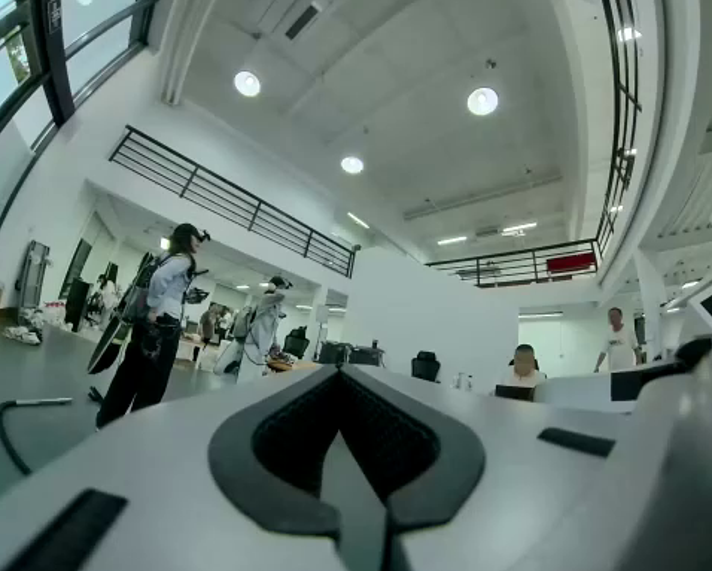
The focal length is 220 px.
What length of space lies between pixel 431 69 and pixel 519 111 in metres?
2.18

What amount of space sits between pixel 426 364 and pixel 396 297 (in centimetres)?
154.0

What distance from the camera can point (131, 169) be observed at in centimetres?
241.6

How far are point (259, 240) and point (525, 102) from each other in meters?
6.40

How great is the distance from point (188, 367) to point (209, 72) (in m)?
5.71

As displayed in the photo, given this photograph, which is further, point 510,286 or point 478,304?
point 510,286

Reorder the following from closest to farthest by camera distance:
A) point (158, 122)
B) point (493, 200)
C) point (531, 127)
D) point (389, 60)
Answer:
point (158, 122) < point (389, 60) < point (531, 127) < point (493, 200)

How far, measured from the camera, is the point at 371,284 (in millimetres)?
5442

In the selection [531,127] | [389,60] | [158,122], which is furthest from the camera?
[531,127]

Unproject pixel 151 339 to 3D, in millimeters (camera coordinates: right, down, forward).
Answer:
(-1296, 389, 1122)

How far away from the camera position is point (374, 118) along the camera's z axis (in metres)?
4.42

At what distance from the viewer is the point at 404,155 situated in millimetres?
5318

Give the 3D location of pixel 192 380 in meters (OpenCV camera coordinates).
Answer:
(-2.281, 1.438, 2.690)

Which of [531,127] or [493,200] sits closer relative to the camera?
[531,127]

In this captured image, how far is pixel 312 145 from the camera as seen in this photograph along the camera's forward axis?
16.694 ft

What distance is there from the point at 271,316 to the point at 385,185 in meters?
5.75

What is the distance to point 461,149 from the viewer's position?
15.937 ft

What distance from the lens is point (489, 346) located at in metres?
3.70

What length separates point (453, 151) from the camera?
16.198 feet

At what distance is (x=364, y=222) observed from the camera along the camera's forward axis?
22.521 ft

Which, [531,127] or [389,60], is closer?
[389,60]

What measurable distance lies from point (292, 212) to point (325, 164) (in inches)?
67.55

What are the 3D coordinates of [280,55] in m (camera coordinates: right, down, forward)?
(-1.435, -4.576, 3.005)
